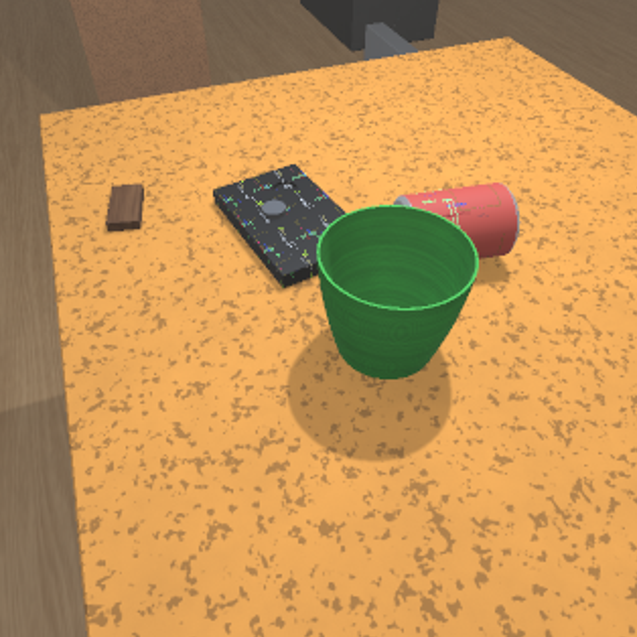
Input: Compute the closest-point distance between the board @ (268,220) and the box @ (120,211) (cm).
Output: 8.3 cm
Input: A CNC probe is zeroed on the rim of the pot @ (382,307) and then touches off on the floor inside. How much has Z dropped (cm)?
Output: 10.2 cm
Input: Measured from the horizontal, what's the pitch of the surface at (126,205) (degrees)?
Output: 0 degrees
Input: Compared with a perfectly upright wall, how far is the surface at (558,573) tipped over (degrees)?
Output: 90 degrees
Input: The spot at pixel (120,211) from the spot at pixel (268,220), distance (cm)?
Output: 16.9 cm
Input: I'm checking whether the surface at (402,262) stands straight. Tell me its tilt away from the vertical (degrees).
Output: 11 degrees
